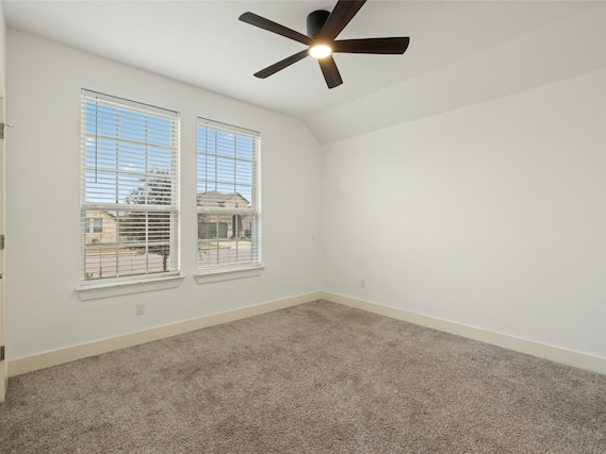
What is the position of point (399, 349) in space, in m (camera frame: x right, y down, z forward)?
(0.93, 1.19, 3.15)

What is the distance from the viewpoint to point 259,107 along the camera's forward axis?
13.9 ft

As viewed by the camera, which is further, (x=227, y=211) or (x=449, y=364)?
(x=227, y=211)

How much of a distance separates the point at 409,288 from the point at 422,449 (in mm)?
2402

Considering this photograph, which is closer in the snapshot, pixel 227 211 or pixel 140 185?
pixel 140 185

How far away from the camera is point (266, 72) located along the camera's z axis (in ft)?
8.97

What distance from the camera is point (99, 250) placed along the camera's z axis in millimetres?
2968

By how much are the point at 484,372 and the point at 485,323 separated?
0.86 meters

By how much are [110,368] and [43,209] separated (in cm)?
145

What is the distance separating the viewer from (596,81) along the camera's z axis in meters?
2.79

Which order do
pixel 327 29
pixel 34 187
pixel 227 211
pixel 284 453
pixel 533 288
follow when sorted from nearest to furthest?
pixel 284 453, pixel 327 29, pixel 34 187, pixel 533 288, pixel 227 211

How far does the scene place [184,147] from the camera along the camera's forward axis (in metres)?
3.50

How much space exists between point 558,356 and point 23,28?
5289mm

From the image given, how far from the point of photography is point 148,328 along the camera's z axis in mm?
3237

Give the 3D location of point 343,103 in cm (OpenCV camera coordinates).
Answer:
(51, -158, 412)

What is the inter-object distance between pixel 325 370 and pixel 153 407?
1306 millimetres

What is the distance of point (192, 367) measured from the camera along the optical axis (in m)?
2.70

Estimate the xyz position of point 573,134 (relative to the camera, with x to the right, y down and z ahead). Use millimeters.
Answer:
(2363, -811, 2893)

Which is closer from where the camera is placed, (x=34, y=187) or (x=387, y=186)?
(x=34, y=187)

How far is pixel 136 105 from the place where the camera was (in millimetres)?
3171

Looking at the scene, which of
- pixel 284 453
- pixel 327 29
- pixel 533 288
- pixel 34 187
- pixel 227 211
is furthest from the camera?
pixel 227 211

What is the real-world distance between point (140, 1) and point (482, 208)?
355cm

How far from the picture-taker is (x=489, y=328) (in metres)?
3.39
